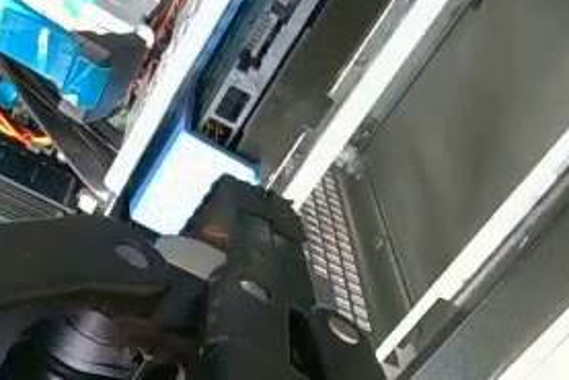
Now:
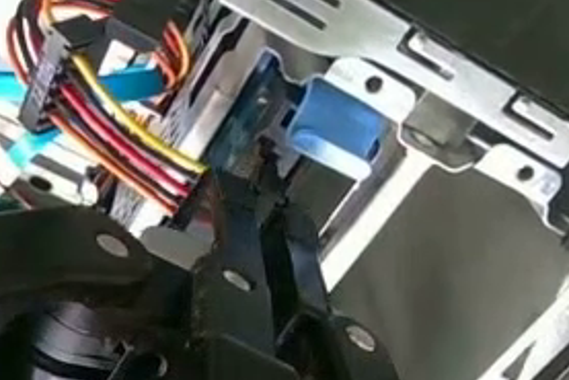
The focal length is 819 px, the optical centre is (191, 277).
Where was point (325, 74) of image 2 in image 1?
out of view
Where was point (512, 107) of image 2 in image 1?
out of view
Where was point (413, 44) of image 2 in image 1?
out of view
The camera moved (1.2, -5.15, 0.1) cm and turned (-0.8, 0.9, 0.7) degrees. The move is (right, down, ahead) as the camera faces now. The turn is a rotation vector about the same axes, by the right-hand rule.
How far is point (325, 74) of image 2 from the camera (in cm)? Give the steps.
Same point in image 1: out of view, so can't triangulate
Depth ≈ 14.6 cm
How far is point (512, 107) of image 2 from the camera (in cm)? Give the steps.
Same point in image 1: out of view, so can't triangulate
Depth ≈ 13.8 cm
